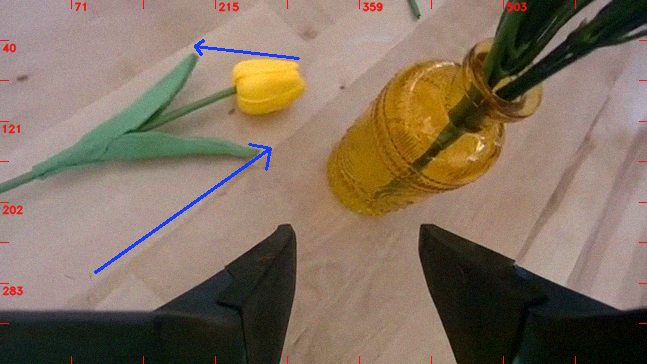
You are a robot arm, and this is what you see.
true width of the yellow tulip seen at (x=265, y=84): 4.4 cm
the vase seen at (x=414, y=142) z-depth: 14.4 cm
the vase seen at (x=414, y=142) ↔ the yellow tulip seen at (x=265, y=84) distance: 10.3 cm
